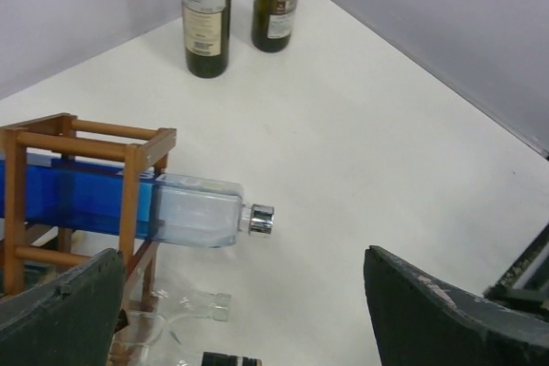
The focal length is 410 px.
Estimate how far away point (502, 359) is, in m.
0.068
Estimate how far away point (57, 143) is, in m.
0.349
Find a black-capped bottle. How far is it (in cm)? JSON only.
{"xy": [265, 9], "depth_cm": 67.7}
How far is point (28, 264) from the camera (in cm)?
43.5
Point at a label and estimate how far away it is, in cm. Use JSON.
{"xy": [198, 43], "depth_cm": 64.7}
